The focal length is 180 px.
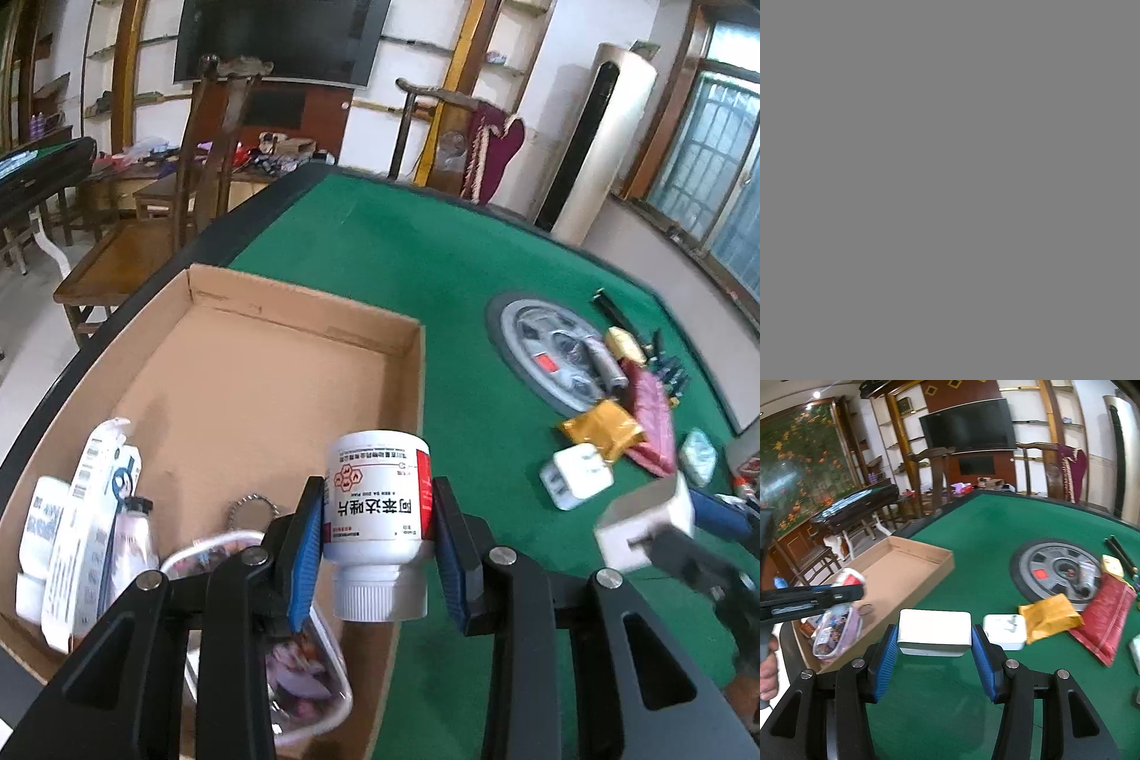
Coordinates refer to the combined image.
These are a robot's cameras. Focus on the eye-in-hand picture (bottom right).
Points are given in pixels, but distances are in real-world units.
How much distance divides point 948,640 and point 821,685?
0.079 meters

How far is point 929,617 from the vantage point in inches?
4.46

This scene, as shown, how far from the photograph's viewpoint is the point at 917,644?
0.106 meters

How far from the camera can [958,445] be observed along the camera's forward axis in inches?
77.24

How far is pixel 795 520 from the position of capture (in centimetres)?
192.9

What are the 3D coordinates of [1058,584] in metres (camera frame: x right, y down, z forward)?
(0.183, 0.021, 0.263)

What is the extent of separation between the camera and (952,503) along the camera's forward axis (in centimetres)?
68.3

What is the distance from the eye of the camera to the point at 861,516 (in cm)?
151.6

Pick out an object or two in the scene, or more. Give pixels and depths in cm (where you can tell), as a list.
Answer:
- yellow packet (1050, 617): 18.8 cm
- green felt table (994, 532): 43.4 cm
- tray (906, 561): 38.5 cm
- white charger (1006, 631): 19.1 cm
- red pouch (1105, 614)
- white rectangular box (934, 633): 10.8 cm

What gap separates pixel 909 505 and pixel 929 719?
267.5cm

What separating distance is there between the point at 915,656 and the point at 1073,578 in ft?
0.942

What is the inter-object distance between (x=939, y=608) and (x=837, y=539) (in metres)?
2.263

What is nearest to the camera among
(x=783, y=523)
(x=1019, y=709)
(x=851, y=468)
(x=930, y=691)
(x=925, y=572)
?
(x=1019, y=709)

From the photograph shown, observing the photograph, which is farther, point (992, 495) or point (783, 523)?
point (783, 523)

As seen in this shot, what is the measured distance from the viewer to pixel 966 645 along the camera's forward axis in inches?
4.28

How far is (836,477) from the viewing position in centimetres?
237.1

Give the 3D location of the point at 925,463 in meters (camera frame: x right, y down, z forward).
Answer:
(-0.347, -1.714, 2.486)

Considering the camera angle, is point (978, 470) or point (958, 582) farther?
point (978, 470)
